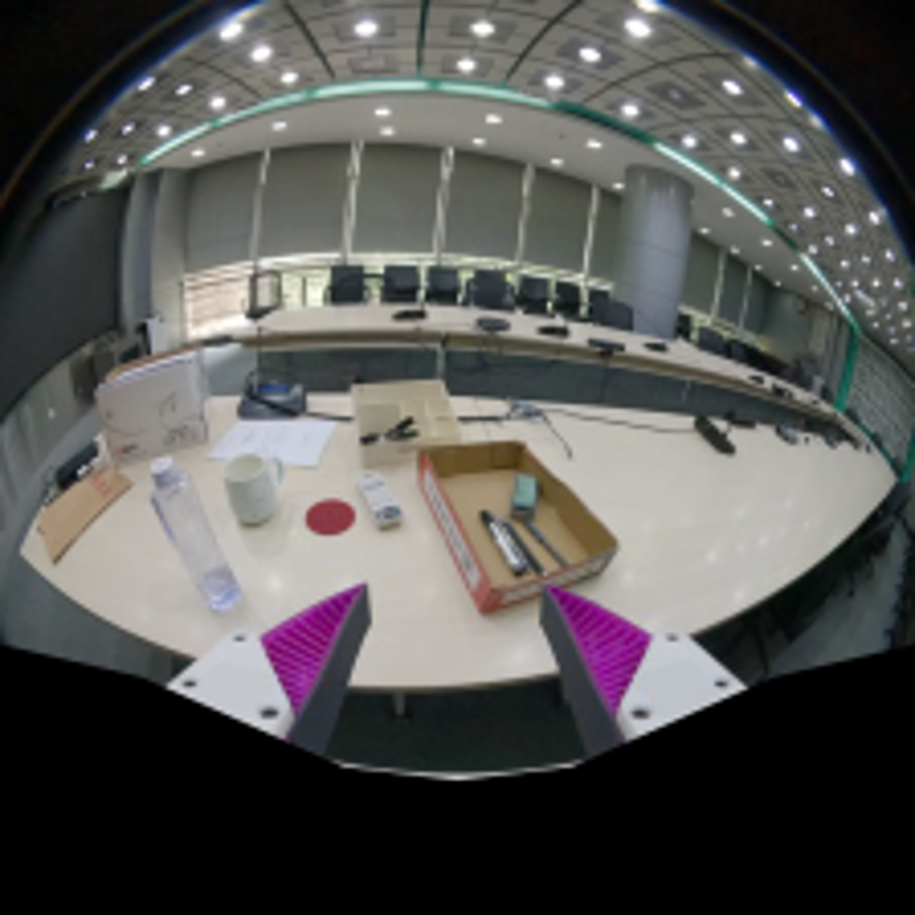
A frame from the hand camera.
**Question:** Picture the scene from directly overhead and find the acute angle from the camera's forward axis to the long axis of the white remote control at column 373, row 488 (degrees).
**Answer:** about 29°

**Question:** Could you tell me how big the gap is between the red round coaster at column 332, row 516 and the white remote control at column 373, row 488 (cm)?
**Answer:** about 3 cm

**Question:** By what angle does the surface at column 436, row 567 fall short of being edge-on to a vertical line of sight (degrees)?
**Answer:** about 90°

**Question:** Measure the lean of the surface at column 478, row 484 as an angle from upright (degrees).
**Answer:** about 88°

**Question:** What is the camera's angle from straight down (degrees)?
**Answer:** about 58°

